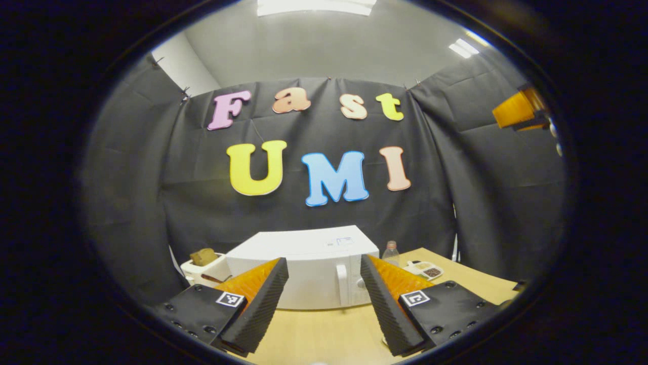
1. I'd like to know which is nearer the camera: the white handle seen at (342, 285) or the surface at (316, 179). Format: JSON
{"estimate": "white handle seen at (342, 285)"}
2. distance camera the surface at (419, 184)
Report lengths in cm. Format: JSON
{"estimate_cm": 95.8}
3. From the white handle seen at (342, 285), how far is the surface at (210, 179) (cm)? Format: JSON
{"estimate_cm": 86.1}
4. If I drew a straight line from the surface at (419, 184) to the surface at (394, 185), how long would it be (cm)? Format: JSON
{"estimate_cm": 21.0}
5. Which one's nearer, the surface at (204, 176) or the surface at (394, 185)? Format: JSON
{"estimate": "surface at (204, 176)"}
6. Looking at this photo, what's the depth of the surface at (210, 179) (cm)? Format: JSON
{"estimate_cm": 74.8}
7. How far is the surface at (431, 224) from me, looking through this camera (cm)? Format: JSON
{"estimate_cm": 89.3}
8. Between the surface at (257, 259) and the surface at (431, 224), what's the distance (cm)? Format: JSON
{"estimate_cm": 105.0}
